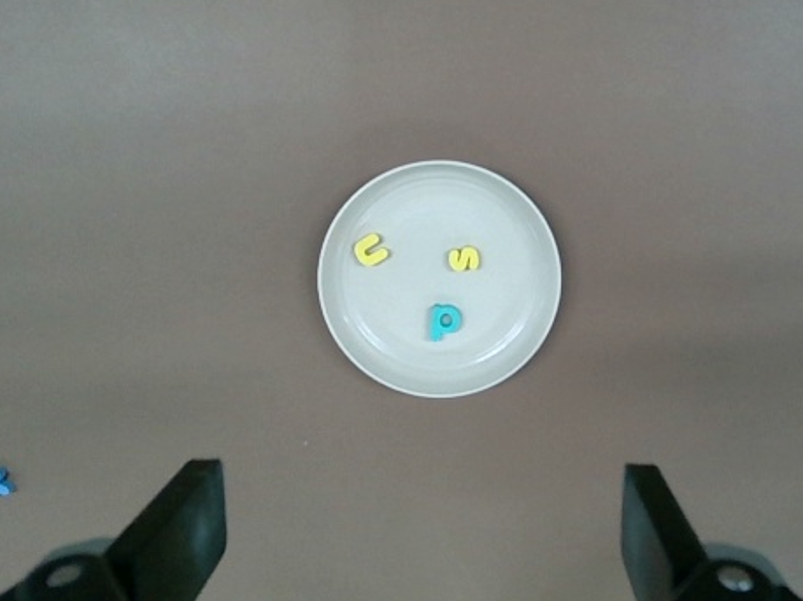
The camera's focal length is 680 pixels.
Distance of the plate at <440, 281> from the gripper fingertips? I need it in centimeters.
~41 centimeters
